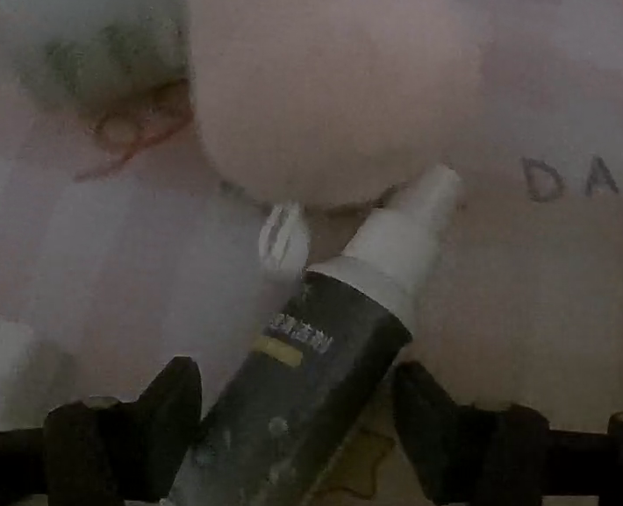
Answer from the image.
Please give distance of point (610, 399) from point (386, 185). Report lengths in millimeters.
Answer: 88 millimeters
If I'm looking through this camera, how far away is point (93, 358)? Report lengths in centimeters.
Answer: 19.0 centimeters
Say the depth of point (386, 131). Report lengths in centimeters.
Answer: 16.1 centimeters
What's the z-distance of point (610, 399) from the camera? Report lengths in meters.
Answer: 0.169 meters
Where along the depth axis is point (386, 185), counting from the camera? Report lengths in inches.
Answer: 6.8 inches
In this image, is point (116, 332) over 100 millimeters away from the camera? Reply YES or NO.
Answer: YES
